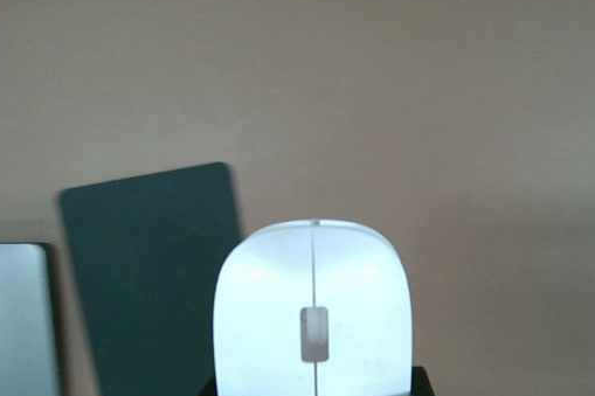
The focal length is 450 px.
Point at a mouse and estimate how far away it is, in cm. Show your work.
Location: (312, 317)
Endpoints: (215, 363), (410, 363)
Size in the image = 410 - 215 = 195 px
True size ~ 5.4 cm
Depth = focal length * true size / size in the image = 450 * 5.4 / 195 = 12.5 cm
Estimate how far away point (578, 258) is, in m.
0.36
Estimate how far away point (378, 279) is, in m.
0.12
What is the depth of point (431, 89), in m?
0.35
